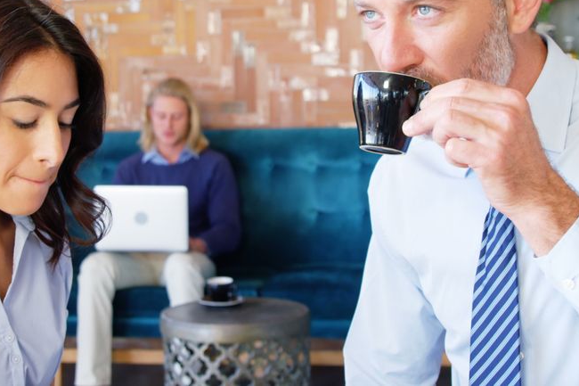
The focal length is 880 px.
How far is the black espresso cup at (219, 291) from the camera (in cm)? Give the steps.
Edges: (203, 289), (236, 289)
True size ~ 12.1 cm
Size in the image = 236 - 203 = 33 px
Depth = focal length * true size / size in the image = 880 * 12.1 / 33 = 322.7 cm
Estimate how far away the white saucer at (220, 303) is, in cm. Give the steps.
Edges: (198, 303), (244, 299)
True size ~ 17.2 cm
Size in the image = sqrt((244 - 198)**2 + (303 - 299)**2) = 46 px
Depth = focal length * true size / size in the image = 880 * 17.2 / 46 = 329.0 cm
